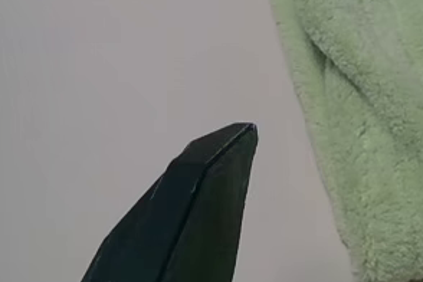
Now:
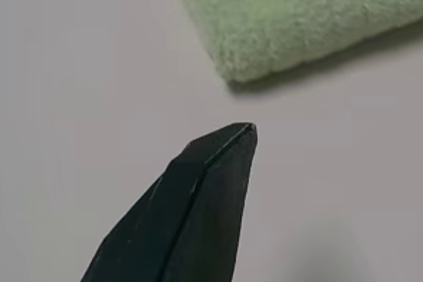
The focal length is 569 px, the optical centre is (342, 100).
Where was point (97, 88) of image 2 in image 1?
hidden
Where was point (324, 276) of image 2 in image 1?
out of view
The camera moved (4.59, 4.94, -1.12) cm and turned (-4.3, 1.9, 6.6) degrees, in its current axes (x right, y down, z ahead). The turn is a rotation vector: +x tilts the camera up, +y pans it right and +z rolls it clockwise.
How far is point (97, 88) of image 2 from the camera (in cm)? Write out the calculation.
In image 1: hidden, so can't triangulate
Estimated depth ≈ 21.4 cm
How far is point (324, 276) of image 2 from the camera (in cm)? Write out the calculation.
In image 1: out of view, so can't triangulate
Estimated depth ≈ 18.7 cm
